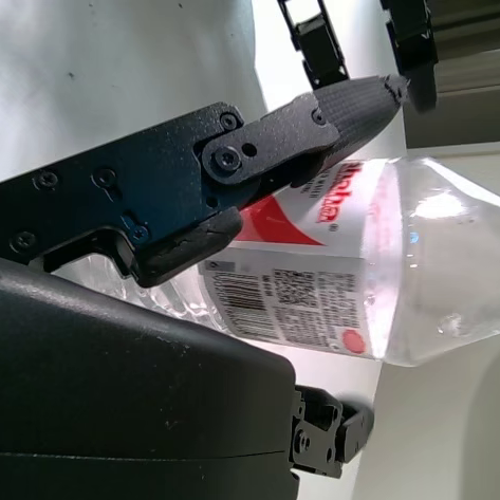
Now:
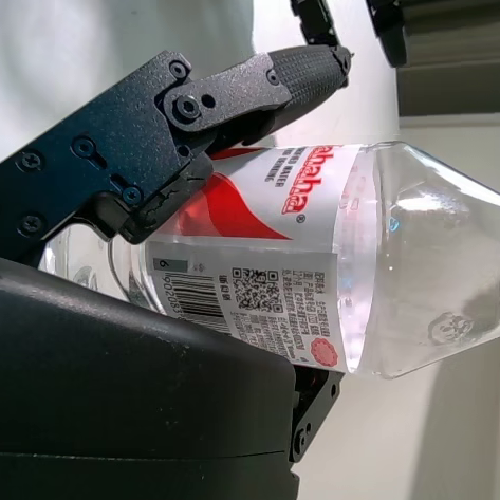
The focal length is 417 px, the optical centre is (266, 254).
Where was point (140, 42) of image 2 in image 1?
[92, 109]
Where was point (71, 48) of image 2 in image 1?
out of view
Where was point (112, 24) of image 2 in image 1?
[41, 85]
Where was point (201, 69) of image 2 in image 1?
hidden
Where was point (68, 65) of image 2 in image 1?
out of view
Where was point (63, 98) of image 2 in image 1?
out of view
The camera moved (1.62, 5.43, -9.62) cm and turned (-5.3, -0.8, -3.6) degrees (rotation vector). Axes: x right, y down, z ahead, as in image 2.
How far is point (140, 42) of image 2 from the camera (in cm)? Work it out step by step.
Match in image 1: (92, 109)
Lens distortion: small
With the camera's turn undone = (92, 109) rotated by (5.3, 0.8, 3.6) degrees = (103, 54)
Shift in x = 103 - 140 = -37 px
Pixels from centre = 103 - 266 = -163 px
Depth = (focal length * move right - pixels from centre * move ahead) / shift = (417 * 1.62 - (-163) * (-9.62)) / (-37) = (675.54 - 1568.06) / (-37) = -892.52 / (-37) = 24.1 cm
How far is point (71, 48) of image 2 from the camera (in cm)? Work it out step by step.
Match in image 1: out of view, so can't triangulate
Depth ≈ 20.9 cm
